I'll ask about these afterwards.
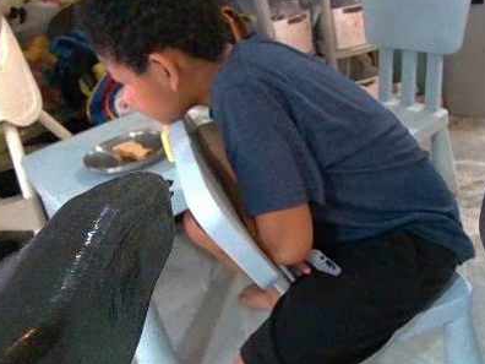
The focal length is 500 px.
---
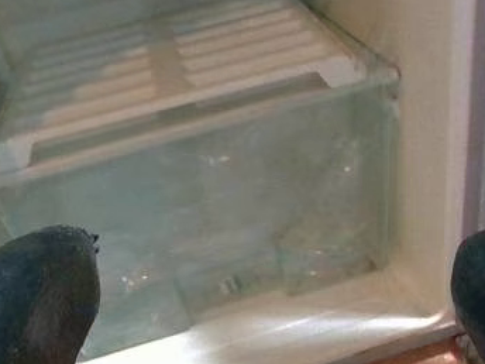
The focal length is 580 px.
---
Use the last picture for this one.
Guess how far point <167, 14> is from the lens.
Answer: 26 inches.
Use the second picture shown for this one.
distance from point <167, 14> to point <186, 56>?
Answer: Estimated: 6 inches.
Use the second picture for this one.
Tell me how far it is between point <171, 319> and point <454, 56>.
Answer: They're about 14 inches apart.
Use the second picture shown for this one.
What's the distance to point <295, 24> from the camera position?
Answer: Maybe 22 inches.
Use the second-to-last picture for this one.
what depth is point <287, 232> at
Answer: Depth: 25 inches.
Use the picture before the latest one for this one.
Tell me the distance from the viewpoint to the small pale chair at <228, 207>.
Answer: Roughly 24 inches from the viewpoint.
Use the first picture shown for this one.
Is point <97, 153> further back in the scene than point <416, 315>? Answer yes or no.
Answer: Yes
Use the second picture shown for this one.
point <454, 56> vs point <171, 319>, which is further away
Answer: I'd go with point <171, 319>.
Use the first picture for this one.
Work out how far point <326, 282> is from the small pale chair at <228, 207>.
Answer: I get 7 inches.
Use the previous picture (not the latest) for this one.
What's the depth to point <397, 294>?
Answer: It's about 27 inches away.
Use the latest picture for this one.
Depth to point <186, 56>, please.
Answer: Around 21 inches.
